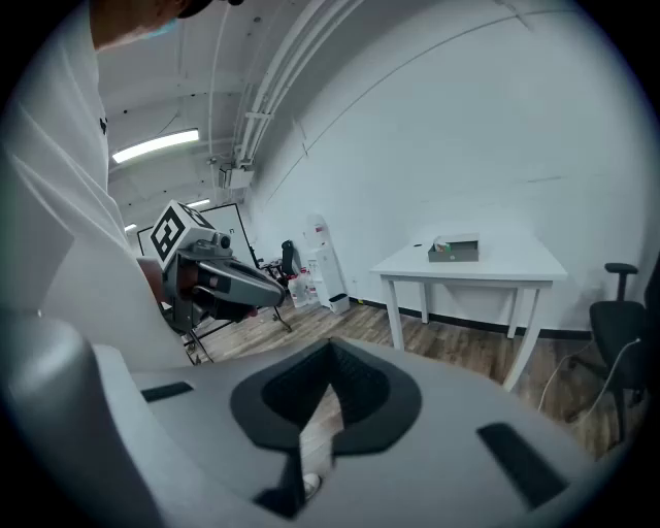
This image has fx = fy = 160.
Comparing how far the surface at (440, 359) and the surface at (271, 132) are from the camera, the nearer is the surface at (440, 359).
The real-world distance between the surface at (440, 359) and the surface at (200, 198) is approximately 5.77m.
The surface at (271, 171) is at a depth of 2.70m.
